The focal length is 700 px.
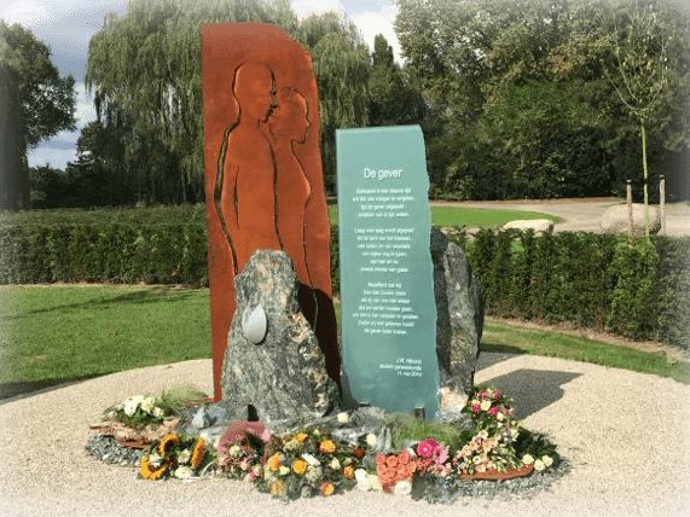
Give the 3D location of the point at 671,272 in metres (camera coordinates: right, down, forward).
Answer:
(4.45, 0.19, 9.57)

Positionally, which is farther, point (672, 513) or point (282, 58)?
point (282, 58)

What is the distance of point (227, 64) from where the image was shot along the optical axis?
22.0 ft

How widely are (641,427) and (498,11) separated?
1377 inches

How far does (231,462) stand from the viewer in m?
5.61

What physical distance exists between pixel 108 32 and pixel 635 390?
20533 mm

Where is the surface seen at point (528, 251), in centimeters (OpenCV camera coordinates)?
(292, -11, 1116)

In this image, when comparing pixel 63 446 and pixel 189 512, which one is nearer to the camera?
pixel 189 512

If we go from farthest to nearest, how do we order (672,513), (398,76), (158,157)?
(398,76), (158,157), (672,513)

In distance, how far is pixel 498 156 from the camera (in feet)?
110

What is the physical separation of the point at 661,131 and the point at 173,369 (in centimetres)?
2695

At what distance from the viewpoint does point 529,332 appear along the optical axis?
10.7 metres

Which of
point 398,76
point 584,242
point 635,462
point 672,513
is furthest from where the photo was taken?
point 398,76

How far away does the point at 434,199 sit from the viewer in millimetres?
36020

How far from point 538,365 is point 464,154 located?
86.2 feet

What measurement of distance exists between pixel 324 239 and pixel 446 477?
98.1 inches

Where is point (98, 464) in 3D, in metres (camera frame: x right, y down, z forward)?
(-2.09, 1.75, 5.93)

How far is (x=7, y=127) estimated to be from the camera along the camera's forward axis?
24.6m

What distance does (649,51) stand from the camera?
28.3m

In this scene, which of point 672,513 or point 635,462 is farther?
point 635,462

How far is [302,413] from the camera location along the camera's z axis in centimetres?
598

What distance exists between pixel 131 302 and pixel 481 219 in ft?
52.3

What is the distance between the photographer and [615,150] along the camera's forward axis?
1228 inches
